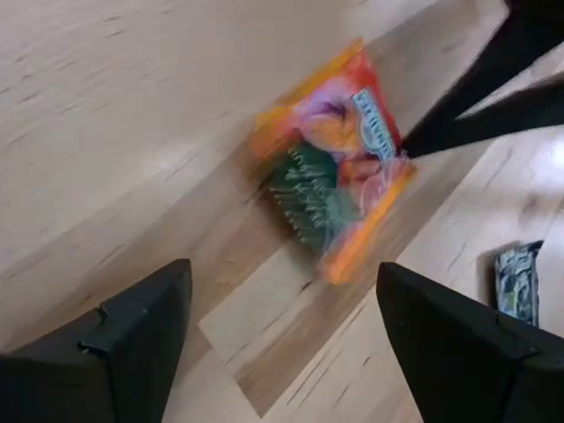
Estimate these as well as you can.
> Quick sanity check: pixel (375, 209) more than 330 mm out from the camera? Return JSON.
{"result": false}
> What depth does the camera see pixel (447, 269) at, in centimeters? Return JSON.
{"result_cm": 20.3}
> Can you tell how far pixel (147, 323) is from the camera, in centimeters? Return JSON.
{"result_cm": 7.0}
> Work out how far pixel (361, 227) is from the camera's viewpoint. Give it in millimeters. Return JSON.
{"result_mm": 148}
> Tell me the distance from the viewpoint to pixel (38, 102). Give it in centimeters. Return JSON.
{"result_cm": 8.8}
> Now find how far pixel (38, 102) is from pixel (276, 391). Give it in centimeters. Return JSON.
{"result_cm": 11.6}
